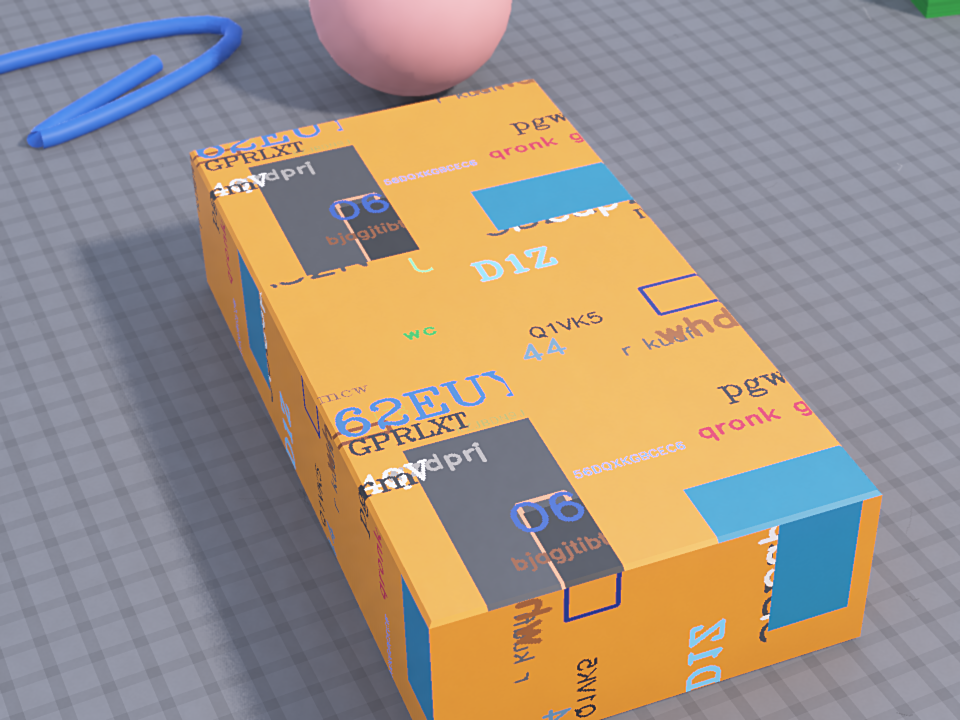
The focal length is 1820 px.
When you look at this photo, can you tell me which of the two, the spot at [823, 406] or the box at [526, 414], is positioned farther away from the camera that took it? The spot at [823, 406].
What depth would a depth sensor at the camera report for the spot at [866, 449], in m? Approximately 0.40 m.
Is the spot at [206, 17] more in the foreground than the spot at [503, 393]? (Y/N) N.
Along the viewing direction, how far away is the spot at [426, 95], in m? Approximately 0.52 m.
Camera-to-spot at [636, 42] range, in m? Approximately 0.54 m.
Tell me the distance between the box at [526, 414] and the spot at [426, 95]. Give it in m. Approximately 0.19 m.
